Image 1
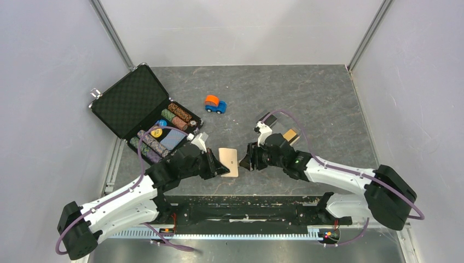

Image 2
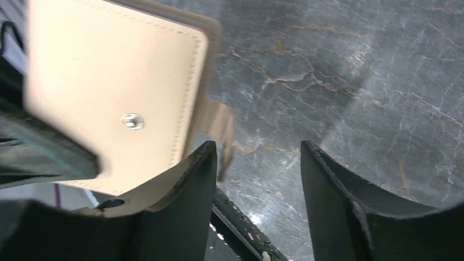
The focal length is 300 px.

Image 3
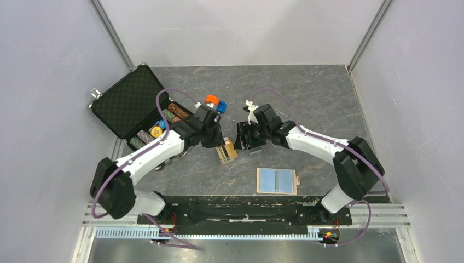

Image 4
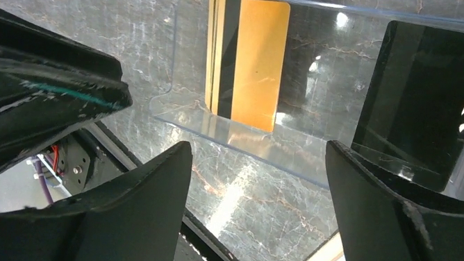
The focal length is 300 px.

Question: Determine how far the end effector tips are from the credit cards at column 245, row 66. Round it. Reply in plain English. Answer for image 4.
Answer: Distance from the claw tips to the credit cards at column 245, row 66 is estimated at 3 inches.

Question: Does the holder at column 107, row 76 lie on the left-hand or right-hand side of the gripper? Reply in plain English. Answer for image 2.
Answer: To center on the holder at column 107, row 76, the arm must translate left.

